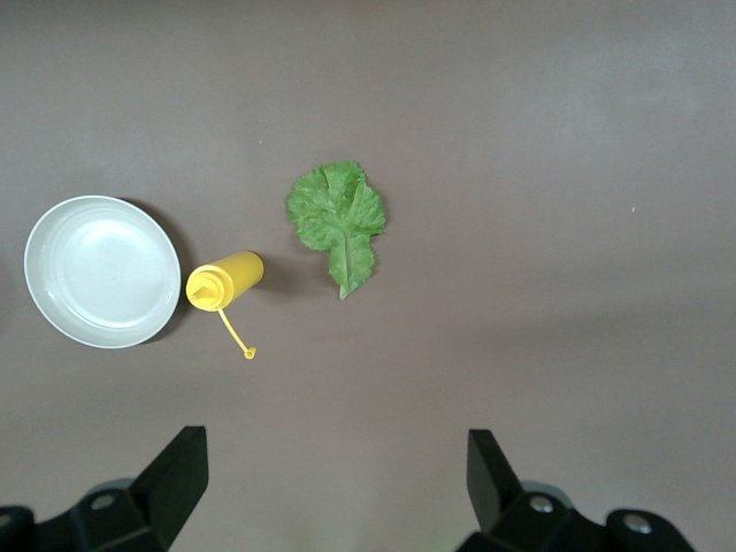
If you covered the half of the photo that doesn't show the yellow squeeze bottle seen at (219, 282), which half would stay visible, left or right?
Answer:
left
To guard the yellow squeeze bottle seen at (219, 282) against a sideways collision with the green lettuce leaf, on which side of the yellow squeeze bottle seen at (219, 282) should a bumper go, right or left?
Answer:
right
